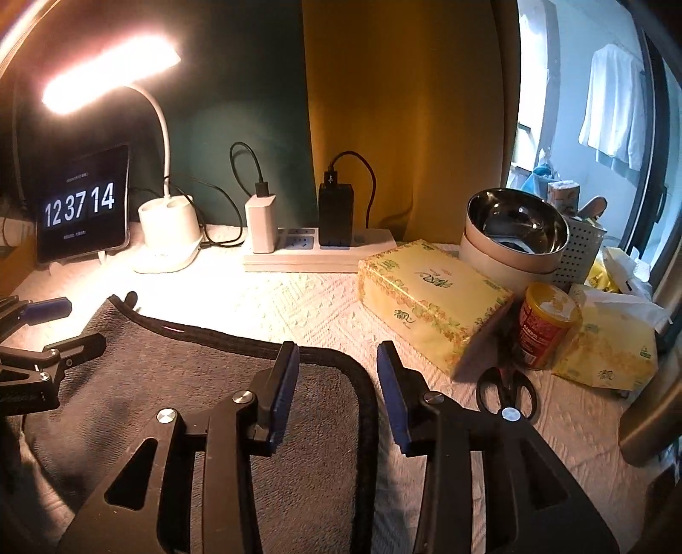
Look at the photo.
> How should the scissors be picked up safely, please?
Keep the blades closed and grip them gently by the handles, with the points facing away from people.
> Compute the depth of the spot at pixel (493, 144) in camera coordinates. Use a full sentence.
From the lens, the spot at pixel (493, 144) is about 0.251 m away.
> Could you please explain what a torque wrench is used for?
It is used to tighten a bolt or nut to a specific torque.
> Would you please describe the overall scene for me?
A tabletop with a pale textured cover holds a grey cloth with a dark border, a lit lamp, a screen showing the time and a power strip with chargers. On the right are yellow floral packages, stacked bowls, a red and yellow can and a pair of scissors. Dark green and mustard-coloured fabric hangs behind, and black gripper jaws reach in from the bottom.
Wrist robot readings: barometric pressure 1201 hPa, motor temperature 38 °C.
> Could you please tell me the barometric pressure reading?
1201 hPa
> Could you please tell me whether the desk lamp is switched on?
Yes, it is on.
